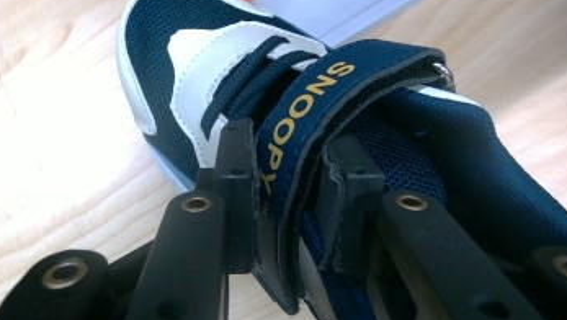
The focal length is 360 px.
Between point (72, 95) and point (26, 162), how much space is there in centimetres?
4.9

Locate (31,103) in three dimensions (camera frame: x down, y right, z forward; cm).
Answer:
(-3.5, -15.8, 21.0)

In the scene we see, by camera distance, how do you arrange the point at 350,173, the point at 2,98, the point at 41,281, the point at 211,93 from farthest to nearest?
the point at 2,98 > the point at 211,93 > the point at 350,173 > the point at 41,281

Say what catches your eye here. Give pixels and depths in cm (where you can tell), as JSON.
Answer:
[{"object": "blue-and-white shoe", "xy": [198, 67]}, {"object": "navy strap", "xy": [321, 116], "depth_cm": 9.4}]

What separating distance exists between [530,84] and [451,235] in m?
0.20

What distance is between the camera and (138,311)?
0.166 feet

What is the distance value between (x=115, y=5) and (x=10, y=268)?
0.17m

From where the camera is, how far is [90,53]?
21.7 cm

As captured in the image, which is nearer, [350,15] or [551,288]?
[551,288]

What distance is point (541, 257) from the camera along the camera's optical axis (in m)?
0.07

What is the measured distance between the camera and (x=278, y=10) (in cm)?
21.7

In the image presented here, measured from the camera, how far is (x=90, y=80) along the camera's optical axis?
0.701 ft

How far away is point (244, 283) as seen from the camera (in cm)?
19.7

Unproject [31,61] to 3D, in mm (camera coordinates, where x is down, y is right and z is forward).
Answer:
(-63, -161, 214)

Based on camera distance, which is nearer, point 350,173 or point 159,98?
point 350,173

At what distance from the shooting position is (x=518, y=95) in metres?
0.22

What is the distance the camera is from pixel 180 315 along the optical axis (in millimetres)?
52

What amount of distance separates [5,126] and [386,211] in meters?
0.24
